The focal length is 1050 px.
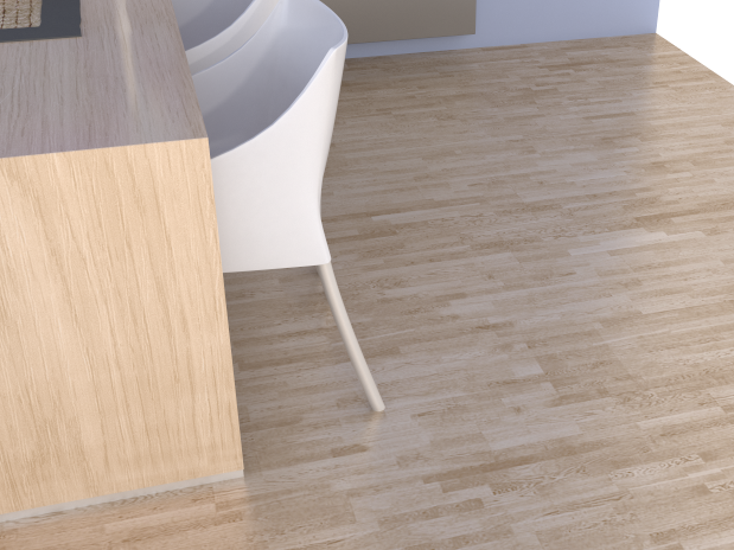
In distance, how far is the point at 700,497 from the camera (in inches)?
78.3

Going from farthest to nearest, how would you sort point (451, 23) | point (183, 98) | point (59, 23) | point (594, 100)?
point (451, 23) > point (594, 100) > point (59, 23) > point (183, 98)

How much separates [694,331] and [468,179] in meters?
0.98

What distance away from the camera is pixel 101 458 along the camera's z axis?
1.99 metres

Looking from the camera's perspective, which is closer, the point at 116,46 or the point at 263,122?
the point at 116,46

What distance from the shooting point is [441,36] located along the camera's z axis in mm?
4133

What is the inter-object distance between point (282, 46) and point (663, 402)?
1.12 m

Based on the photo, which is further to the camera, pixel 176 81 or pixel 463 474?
pixel 463 474

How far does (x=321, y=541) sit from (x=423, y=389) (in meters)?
0.49

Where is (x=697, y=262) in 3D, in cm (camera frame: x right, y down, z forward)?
(88, -3, 275)

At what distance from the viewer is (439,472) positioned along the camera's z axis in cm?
208

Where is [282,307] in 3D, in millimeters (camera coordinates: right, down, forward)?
(-205, 80, 2614)

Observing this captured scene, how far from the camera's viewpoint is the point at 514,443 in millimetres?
2142

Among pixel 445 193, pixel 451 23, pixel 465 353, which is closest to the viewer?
pixel 465 353

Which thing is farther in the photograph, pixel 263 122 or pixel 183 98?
pixel 263 122

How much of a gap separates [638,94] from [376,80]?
0.98 meters

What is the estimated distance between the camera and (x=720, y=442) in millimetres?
2122

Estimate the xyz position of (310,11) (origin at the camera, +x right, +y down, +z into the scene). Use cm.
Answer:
(-12, -55, 219)

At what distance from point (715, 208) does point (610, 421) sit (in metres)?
1.10

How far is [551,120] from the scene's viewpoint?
3.61 metres

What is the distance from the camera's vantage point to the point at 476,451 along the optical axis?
213cm

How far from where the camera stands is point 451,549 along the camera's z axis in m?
1.90

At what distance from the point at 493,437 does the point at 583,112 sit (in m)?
1.84
